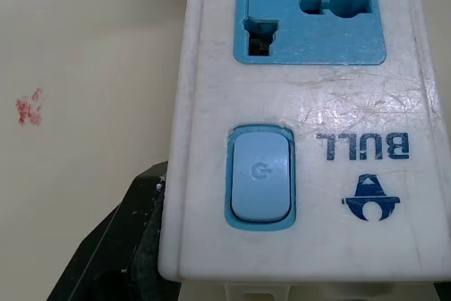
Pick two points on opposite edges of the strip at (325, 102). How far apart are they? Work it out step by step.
True size ≈ 5.4 cm
Edge pixels: (175, 102), (438, 102)
Size in the image = 438 − 175 = 263 px
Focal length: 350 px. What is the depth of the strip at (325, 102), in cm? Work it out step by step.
Depth = focal length × true size / size in the image = 350 × 5.4 / 263 = 7.2 cm
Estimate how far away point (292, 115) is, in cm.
7.3
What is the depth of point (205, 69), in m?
0.076
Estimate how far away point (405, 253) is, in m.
0.063
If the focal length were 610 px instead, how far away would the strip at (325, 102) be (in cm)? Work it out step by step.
Depth = focal length × true size / size in the image = 610 × 5.4 / 263 = 12.5 cm
